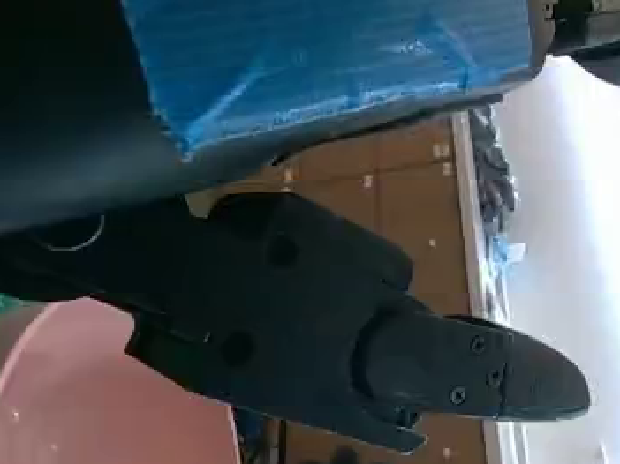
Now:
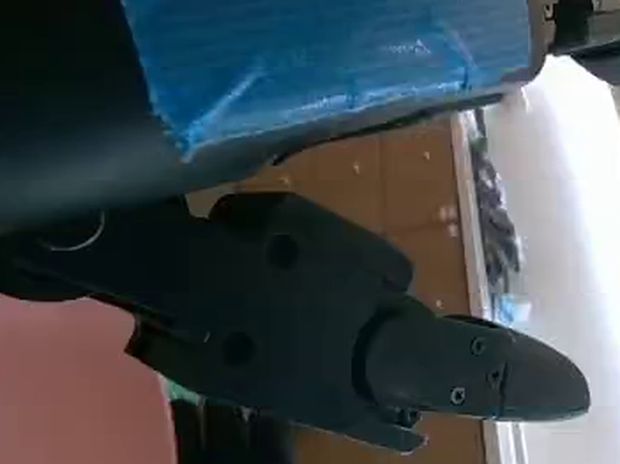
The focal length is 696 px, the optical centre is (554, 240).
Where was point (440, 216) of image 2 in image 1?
[434, 153]
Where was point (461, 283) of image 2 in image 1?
[455, 222]
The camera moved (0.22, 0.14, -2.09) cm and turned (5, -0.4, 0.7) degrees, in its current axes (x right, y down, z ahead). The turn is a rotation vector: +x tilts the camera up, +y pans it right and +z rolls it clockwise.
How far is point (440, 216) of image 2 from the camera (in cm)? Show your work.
Same point in image 1: (434, 153)
Lens distortion: small
With the camera's turn undone = (434, 153) rotated by (-5, 0.4, -0.7) degrees = (439, 216)
Parallax in x = 439 - 440 = -1 px, too small to triangulate
Depth ≈ 236.5 cm
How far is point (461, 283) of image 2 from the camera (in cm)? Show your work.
Same point in image 1: (455, 222)
Lens distortion: small
With the camera's turn undone = (455, 222) rotated by (-5, 0.4, -0.7) degrees = (460, 284)
Parallax in x = 460 - 461 = -1 px, too small to triangulate
Depth ≈ 220.3 cm
